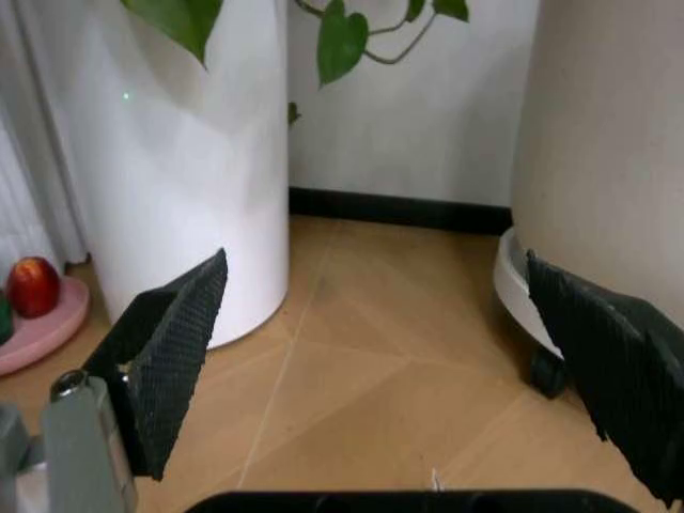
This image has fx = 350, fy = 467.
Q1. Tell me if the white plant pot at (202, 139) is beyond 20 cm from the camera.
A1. yes

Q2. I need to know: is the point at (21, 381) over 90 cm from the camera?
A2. no

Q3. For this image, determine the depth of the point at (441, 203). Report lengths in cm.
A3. 93.5

